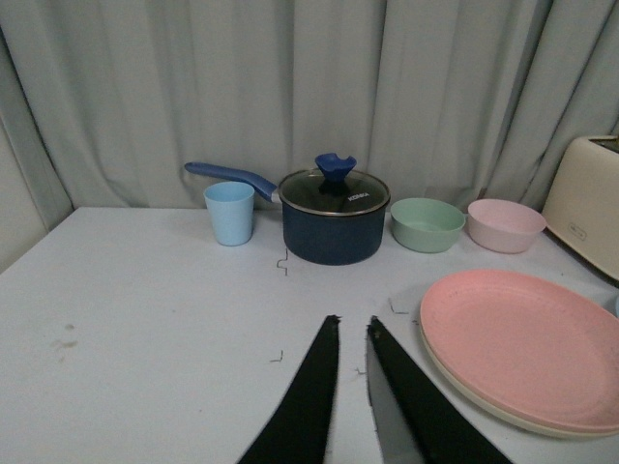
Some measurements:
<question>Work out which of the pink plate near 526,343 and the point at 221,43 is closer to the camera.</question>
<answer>pink plate near 526,343</answer>
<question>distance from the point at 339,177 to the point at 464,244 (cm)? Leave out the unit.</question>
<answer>25.0</answer>
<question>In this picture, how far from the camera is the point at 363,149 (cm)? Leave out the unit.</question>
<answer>63.3</answer>
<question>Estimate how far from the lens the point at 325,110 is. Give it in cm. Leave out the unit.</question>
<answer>59.0</answer>
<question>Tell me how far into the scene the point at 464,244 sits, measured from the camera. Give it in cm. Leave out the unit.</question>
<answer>64.2</answer>
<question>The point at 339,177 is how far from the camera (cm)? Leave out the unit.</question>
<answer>56.0</answer>
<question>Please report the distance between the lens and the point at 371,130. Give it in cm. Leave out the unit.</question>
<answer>61.4</answer>
